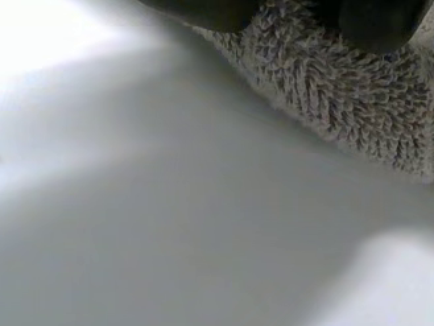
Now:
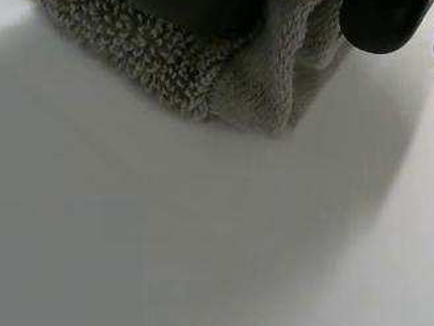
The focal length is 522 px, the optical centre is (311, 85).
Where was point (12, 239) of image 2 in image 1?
out of view
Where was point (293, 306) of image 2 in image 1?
out of view
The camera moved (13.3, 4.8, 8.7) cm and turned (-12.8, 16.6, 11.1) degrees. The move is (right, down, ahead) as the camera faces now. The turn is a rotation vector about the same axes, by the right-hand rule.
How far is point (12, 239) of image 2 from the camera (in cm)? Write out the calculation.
Match in image 1: out of view, so can't triangulate
Depth ~ 11.7 cm
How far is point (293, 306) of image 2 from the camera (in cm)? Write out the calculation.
Match in image 1: out of view, so can't triangulate
Depth ~ 14.9 cm
